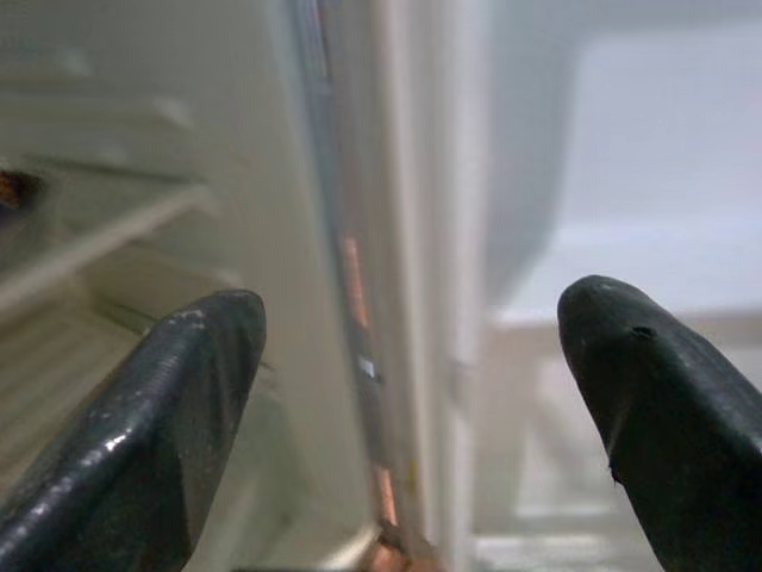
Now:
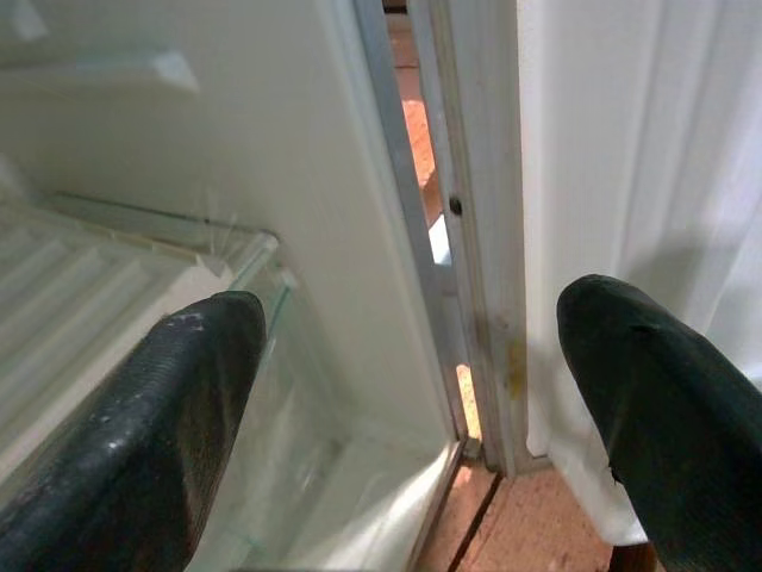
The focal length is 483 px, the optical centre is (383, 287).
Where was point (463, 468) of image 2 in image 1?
[383, 549]
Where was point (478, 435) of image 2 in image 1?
[395, 524]
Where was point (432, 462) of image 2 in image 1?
[358, 538]
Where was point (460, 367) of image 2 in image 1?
[383, 471]
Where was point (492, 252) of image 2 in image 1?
[405, 408]
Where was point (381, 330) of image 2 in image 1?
[333, 439]
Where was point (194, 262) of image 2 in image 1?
hidden
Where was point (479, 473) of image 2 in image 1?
[394, 554]
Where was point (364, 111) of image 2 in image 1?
[343, 325]
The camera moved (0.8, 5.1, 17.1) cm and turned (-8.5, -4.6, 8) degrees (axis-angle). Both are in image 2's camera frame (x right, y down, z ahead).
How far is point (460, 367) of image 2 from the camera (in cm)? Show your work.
Match in image 1: (383, 471)
Lens distortion: small
Corrected for the turn = (383, 471) rotated by (8.5, 4.6, -8) degrees = (441, 389)
Shift in y = 389 - 367 = 22 px
Pixels from centre = 389 - 287 = 102 px
Depth = (focal length * move down - pixels from centre * move ahead) / shift = (483 * 5.1 - 102 * 17.1) / 22 = (2463.3 - 1744.2) / 22 = 719.1 / 22 = 32.7 cm
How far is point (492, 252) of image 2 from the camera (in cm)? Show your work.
Match in image 1: (405, 408)
Lens distortion: small
Corrected for the turn = (405, 408) rotated by (8.5, 4.6, -8) degrees = (454, 328)
Shift in y = 328 - 252 = 76 px
Pixels from centre = 328 - 287 = 41 px
Depth = (focal length * move down - pixels from centre * move ahead) / shift = (483 * 5.1 - 41 * 17.1) / 76 = (2463.3 - 701.1) / 76 = 1762.2 / 76 = 23.2 cm
